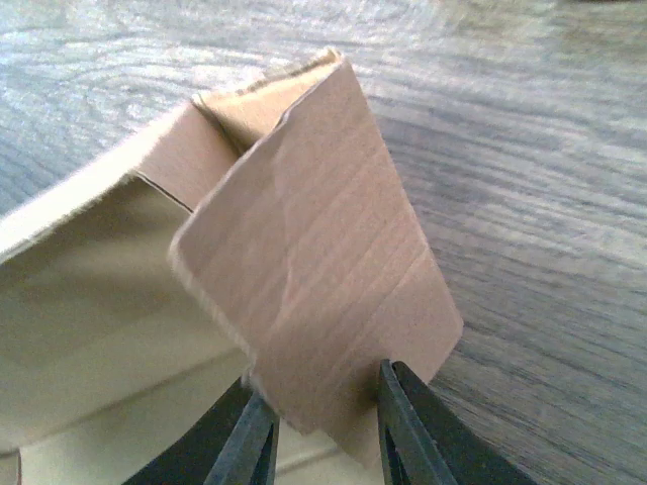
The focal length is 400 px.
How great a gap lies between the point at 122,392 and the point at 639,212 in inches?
8.43

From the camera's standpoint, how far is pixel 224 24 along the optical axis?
0.766ft

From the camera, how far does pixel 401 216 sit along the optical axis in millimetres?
100

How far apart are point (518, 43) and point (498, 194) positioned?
0.069 m

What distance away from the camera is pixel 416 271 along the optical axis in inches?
4.23

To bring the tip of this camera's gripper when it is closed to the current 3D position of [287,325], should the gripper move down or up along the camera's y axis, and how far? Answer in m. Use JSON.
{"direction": "up", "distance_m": 0.017}

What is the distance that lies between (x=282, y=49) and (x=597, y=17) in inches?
5.62

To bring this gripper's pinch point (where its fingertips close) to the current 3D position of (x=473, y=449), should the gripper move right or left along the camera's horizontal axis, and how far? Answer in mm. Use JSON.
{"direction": "right", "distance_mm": 21}

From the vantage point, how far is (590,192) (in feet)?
0.452

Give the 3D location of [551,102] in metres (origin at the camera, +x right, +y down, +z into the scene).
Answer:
(0.090, -0.055, 0.152)

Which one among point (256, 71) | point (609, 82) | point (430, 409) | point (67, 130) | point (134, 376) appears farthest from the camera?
point (67, 130)

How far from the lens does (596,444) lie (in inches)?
4.60

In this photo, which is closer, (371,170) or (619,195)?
(371,170)

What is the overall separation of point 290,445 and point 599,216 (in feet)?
0.445

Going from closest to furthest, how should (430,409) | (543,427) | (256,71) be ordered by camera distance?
(430,409), (543,427), (256,71)

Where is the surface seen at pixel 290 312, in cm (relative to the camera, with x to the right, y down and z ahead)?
(-0.6, 1.5, 8.2)

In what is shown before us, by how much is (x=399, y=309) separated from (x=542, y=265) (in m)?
0.065

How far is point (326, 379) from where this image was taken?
0.090 meters

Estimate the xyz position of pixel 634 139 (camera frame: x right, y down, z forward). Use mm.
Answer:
(111, -36, 138)

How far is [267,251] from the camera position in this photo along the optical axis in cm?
7.6

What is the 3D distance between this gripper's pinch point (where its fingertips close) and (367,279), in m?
0.027

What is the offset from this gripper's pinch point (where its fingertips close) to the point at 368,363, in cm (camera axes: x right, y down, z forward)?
(1.0, -0.4, 0.4)

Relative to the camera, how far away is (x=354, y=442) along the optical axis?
3.96 inches

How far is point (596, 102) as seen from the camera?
0.479ft

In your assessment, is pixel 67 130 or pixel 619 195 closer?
pixel 619 195

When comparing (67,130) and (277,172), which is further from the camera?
(67,130)

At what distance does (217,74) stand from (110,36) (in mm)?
112
